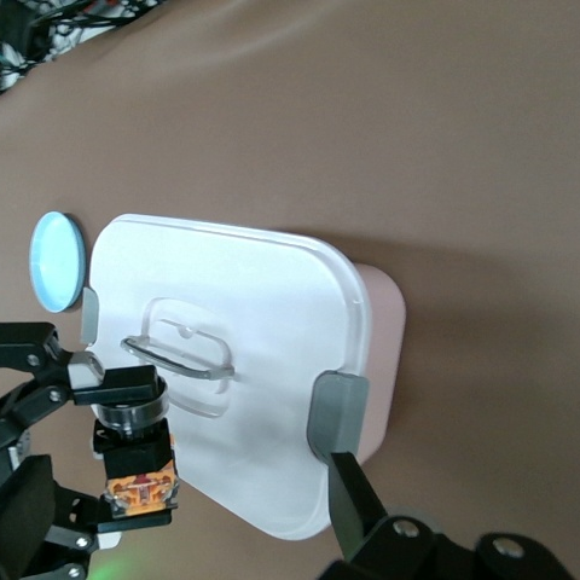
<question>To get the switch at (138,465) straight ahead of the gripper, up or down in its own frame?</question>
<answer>down</answer>
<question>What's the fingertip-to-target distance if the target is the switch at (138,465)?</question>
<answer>6.0 cm</answer>
